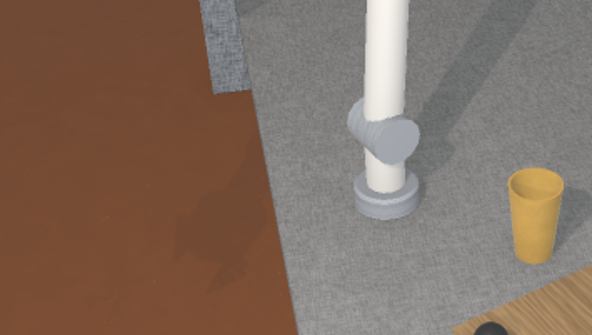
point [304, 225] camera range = 1.71 metres
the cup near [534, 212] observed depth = 1.54 metres
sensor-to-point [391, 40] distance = 1.56 metres
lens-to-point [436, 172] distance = 1.78 metres
